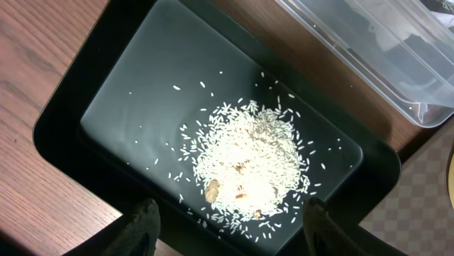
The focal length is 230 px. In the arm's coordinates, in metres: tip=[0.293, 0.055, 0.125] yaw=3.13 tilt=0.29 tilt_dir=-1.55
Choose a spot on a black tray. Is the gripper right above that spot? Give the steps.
Black tray: pixel (114, 129)
Where the gripper would land: (229, 141)
Error right in the picture ≈ -0.115 m
Error up in the picture ≈ 0.010 m
Picture right, in the arm's axes = (cos(yaw), sin(yaw)) = (cos(3.13), sin(3.13)) = (-1.000, 0.012)
Picture up, in the arm's axes = (-sin(yaw), cos(yaw)) = (-0.012, -1.000)
Move = error right * picture right + error up * picture up = -0.115 * (-1.000, 0.012) + 0.010 * (-0.012, -1.000) = (0.115, -0.011) m
Goal = tip + move = (0.293, 0.055) + (0.115, -0.011) = (0.408, 0.044) m
Distance to move = sqrt(0.115^2 + (-0.011)^2) = 0.116 m
Lined up (within 0.02 m)? 0.116 >= 0.02, so no
